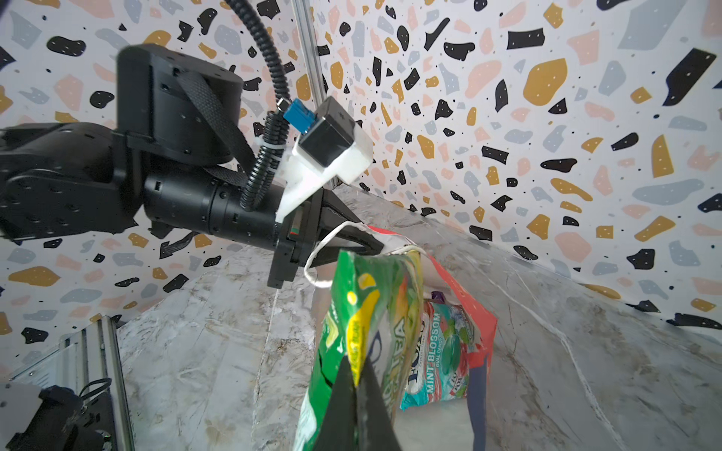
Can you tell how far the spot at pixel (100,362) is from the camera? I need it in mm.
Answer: About 508 mm.
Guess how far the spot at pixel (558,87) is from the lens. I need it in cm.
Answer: About 39.6 cm.
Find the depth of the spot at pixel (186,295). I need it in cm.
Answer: About 61.2 cm.
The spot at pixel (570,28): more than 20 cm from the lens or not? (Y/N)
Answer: Y.
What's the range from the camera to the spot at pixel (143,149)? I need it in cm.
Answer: About 17.2 cm.
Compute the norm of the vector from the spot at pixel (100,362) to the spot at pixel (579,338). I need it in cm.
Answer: About 89.6 cm.
